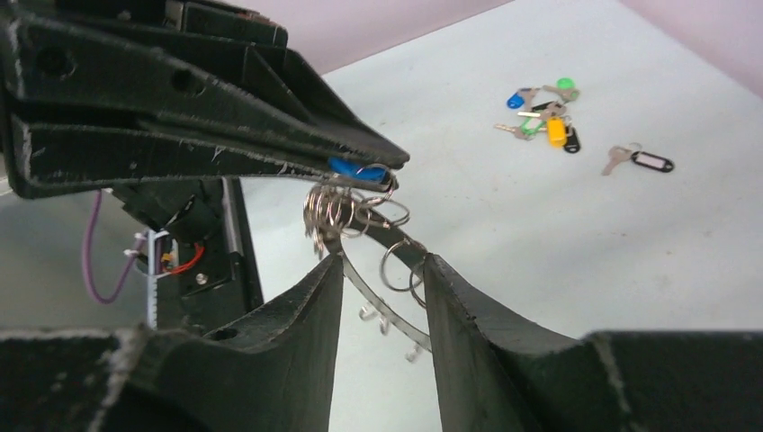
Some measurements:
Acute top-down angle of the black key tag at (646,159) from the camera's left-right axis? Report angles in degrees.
34
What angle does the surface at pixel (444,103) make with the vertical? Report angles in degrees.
90
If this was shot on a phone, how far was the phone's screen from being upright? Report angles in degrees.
57
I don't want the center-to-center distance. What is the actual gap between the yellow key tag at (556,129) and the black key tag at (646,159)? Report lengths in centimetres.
8
